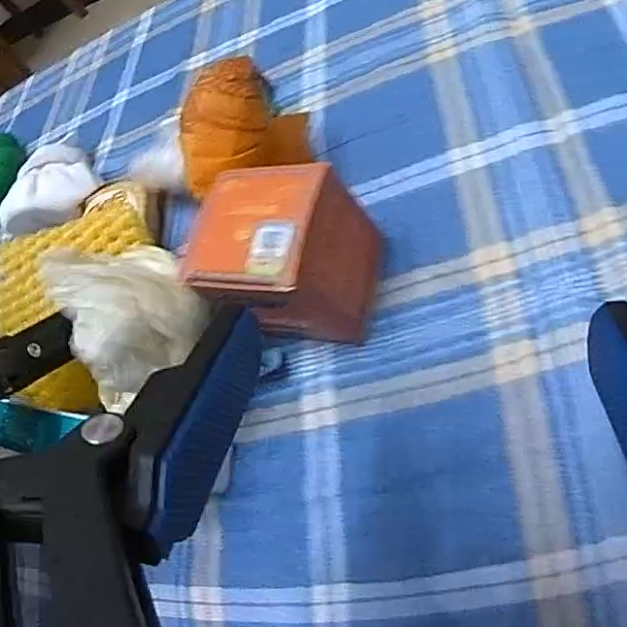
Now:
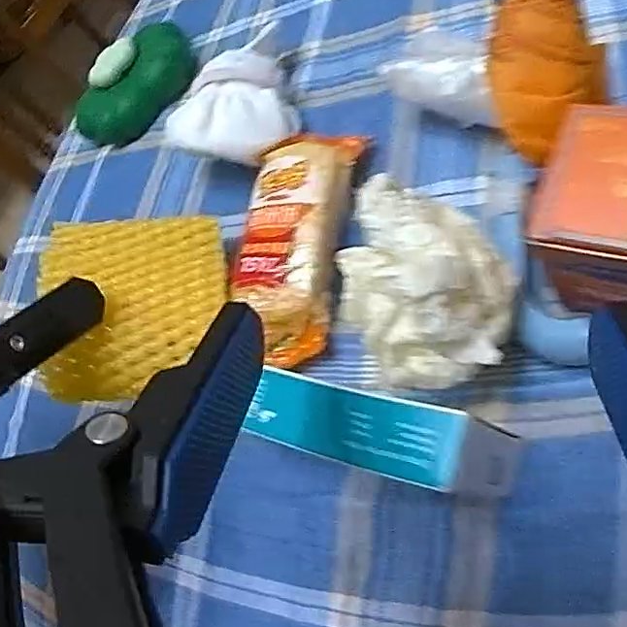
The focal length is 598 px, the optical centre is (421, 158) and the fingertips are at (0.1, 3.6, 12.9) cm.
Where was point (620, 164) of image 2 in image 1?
[242, 214]
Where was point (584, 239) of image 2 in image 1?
[213, 276]
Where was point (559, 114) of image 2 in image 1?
[214, 178]
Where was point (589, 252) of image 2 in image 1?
[220, 286]
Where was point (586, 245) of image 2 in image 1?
[215, 280]
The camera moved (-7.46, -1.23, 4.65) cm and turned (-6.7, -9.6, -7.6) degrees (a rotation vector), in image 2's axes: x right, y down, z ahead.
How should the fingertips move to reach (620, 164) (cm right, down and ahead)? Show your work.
In image 1: (242, 214)
Lens distortion: small
With the camera's turn undone = (242, 214) rotated by (6.7, 9.6, 7.6) degrees = (346, 126)
Parallax in x = 346 − 620 = -274 px
Pixels from centre = 346 − 421 = -75 px
Depth = (focal length × move right − pixels from centre × move ahead) / parallax = (598 × (-7.46) − (-75) × 4.65) / (-274) = (-4461.08 − (-348.75)) / (-274) = -4112.33 / (-274) = 15.0 cm
Right of the camera ≈ 5.2 cm
Down from the camera ≈ 0.2 cm
Offset = (right, down, depth) − fingertips = (5.2, 0.2, 15.0) − (0.1, 3.6, 12.9) = (5.1, -3.4, 2.1) cm
Would closing now pinch that exact spot? no
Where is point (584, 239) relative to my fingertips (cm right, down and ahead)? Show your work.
In image 1: (213, 276)
Lens distortion: too large to triangulate
Estimated depth ≈ 13.6 cm
Right of the camera = (x − centre x) × depth / focal length = (584 − 421) × 13.6 / 598 = 3.7 cm
Down from the camera = (y − centre y) × depth / focal length = (239 − 158) × 13.6 / 598 = 1.8 cm
Offset = (right, down, depth) − fingertips = (3.7, 1.8, 13.6) − (0.1, 3.6, 12.9) = (3.6, -1.8, 0.7) cm
Would closing now pinch that exact spot? maybe
